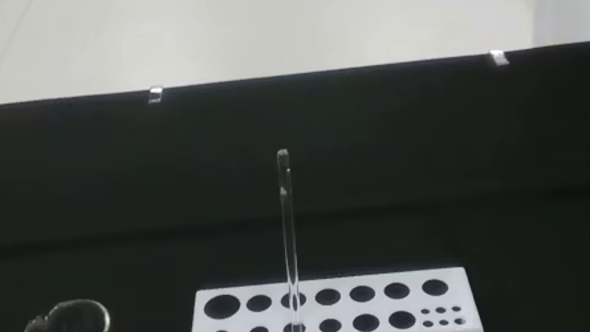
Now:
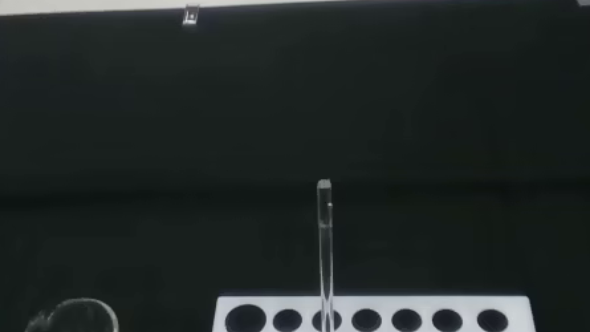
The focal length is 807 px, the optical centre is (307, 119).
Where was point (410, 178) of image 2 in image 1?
[360, 206]
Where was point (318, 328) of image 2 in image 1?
[287, 306]
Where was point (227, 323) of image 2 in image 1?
[206, 309]
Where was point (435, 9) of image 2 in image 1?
[373, 75]
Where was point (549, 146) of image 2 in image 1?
[479, 172]
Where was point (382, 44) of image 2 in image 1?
[328, 105]
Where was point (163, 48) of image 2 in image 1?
[132, 121]
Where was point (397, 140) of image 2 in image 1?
[346, 177]
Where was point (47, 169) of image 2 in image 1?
[31, 224]
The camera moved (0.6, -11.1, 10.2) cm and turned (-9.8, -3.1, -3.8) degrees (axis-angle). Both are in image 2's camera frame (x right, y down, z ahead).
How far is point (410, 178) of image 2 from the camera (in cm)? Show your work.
Match in image 1: (360, 206)
Lens distortion: small
With the camera's turn undone = (360, 206) rotated by (9.8, 3.1, 3.8) degrees = (402, 72)
Parallax in y = 72 − 178 = -106 px
Pixels from centre = 72 − 119 = -47 px
Depth = (focal length × move down − pixels from centre × move ahead) / parallax = (807 × (-11.1) − (-47) × 10.2) / (-106) = (-8957.7 − (-479.4)) / (-106) = -8478.3 / (-106) = 80.0 cm
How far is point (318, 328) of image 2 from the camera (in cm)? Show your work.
Match in image 1: (287, 306)
Lens distortion: small
With the camera's turn undone = (287, 306) rotated by (9.8, 3.1, 3.8) degrees = (323, 165)
Parallax in y = 165 − 328 = -163 px
Pixels from centre = 165 − 119 = 46 px
Depth = (focal length × move down − pixels from centre × move ahead) / parallax = (807 × (-11.1) − 46 × 10.2) / (-163) = (-8957.7 − 469.2) / (-163) = -9426.9 / (-163) = 57.8 cm
